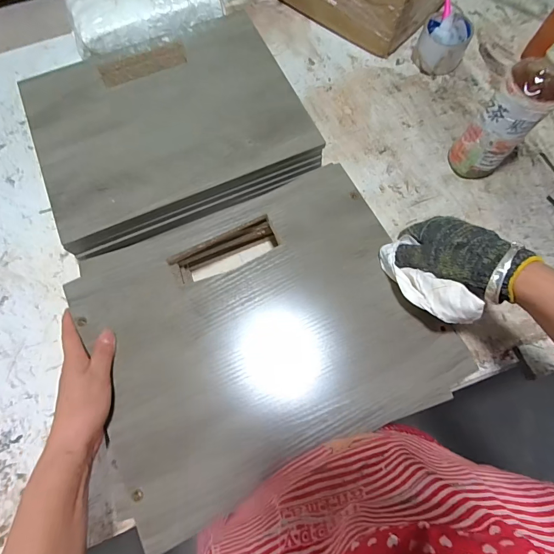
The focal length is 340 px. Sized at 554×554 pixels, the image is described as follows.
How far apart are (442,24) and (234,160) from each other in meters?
0.46

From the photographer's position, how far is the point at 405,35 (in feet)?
2.08

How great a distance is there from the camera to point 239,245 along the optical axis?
483 millimetres

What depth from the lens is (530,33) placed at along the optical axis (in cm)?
67.7

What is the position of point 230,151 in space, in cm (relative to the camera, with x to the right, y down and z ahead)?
(-6.5, -17.8, 47.7)

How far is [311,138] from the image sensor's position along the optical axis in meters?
0.48

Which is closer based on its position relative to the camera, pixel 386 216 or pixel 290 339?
pixel 290 339

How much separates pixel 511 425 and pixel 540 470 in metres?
0.16

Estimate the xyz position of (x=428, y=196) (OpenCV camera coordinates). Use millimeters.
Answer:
(242, -128, 542)

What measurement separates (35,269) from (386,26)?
69.8 cm

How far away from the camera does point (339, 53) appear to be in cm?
64.2

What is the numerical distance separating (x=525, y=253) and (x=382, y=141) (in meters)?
0.33

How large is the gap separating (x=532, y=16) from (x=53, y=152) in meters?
0.95

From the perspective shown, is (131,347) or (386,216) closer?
(131,347)

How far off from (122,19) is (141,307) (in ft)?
1.52

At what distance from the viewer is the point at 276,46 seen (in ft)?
2.10

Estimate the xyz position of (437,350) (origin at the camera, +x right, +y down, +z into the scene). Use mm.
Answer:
(179, 81, 379)

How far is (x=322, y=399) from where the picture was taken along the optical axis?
36.5 centimetres

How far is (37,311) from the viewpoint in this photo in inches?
18.95

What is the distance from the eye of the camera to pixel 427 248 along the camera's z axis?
1.210 feet

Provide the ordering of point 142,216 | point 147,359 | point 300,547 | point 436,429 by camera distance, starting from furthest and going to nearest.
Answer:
1. point 436,429
2. point 142,216
3. point 147,359
4. point 300,547

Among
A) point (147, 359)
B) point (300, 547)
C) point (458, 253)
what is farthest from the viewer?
point (147, 359)
